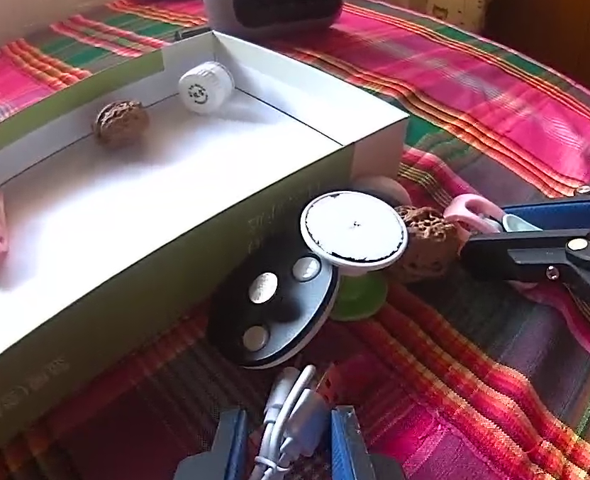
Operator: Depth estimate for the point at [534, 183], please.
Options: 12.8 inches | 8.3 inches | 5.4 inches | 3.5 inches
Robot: 8.3 inches
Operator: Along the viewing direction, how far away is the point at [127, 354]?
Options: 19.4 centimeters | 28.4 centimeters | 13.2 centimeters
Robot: 13.2 centimeters
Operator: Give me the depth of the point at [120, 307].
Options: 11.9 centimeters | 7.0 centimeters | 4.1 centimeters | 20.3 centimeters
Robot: 11.9 centimeters
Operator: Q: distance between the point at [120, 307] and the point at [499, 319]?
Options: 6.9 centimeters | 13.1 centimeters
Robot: 13.1 centimeters
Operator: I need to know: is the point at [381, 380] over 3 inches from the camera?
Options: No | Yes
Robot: Yes
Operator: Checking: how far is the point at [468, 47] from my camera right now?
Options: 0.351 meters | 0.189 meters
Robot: 0.351 meters
